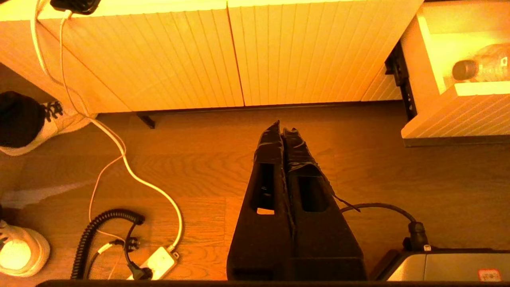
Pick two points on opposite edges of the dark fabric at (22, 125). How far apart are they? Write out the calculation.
Physical size ≈ 15.1 cm
Opposite edges: (22, 95), (22, 146)
Size in the image = 146 − 95 = 51 px
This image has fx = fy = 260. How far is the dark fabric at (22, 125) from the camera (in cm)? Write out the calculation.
Distance from the camera = focal length × physical size ÷ size in the image = 260 × 15.1 ÷ 51 = 77.0 cm
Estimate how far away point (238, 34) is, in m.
0.460
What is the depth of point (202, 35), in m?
0.458
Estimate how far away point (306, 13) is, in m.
0.422
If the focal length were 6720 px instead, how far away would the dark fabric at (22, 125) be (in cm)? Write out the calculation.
Distance from the camera = focal length × physical size ÷ size in the image = 6720 × 15.1 ÷ 51 = 1989.6 cm
